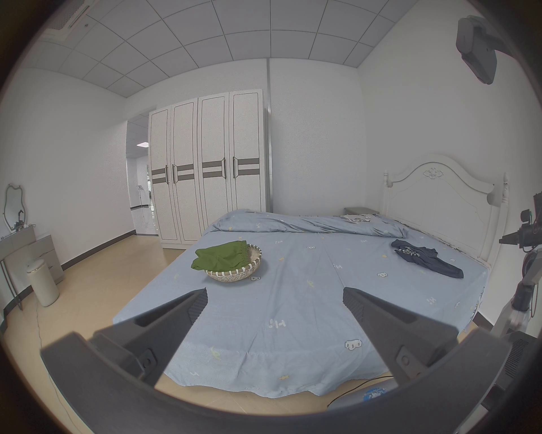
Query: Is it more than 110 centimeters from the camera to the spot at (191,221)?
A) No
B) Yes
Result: B) Yes
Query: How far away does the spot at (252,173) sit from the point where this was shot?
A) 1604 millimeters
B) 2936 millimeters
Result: A) 1604 millimeters
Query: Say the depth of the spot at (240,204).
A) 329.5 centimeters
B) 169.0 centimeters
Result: B) 169.0 centimeters
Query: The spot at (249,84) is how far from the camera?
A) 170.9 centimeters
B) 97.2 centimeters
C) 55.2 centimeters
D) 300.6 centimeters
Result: A) 170.9 centimeters
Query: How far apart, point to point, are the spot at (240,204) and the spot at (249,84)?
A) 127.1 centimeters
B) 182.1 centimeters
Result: B) 182.1 centimeters
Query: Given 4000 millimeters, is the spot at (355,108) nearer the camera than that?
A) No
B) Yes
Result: B) Yes
